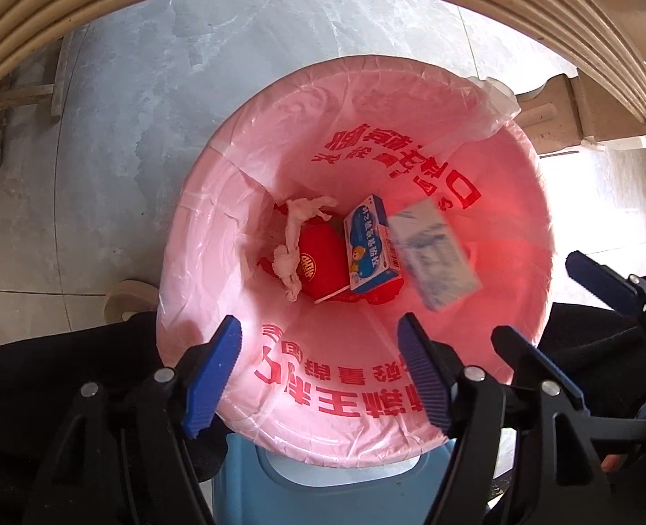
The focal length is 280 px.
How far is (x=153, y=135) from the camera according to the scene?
33.8 cm

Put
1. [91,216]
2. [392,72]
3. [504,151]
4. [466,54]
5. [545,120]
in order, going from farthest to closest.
[466,54] → [91,216] → [545,120] → [504,151] → [392,72]

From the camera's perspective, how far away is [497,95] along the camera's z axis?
0.407ft

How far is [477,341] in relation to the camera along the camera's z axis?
21.2 cm

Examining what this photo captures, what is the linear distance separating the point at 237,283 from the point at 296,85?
6.09 inches

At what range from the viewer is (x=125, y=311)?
32.6 centimetres

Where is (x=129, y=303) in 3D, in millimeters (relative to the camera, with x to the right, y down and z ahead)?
(-271, 61, 327)

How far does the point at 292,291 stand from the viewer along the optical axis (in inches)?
12.95

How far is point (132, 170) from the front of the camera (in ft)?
1.116

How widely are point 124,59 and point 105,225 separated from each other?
0.295 metres

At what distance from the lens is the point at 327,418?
18.6cm

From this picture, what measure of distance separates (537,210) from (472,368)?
0.153 meters

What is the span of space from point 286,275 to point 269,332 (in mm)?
123

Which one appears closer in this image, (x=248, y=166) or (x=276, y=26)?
(x=248, y=166)

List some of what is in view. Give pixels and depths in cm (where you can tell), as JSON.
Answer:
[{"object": "small blue-and-white box", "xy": [372, 252], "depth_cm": 28.9}, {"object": "trash bin", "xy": [194, 211], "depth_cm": 11.5}, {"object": "light blue stool", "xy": [322, 505]}, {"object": "red paper cup", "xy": [322, 266], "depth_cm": 33.7}, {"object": "twisted white tissue", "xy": [293, 223], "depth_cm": 33.1}, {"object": "pink plastic bag", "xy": [414, 413], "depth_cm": 19.3}]

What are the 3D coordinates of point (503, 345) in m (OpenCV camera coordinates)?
(0.077, 0.037, 0.100)

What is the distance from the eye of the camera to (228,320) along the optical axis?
0.369 feet

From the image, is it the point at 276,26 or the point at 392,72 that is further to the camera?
the point at 276,26
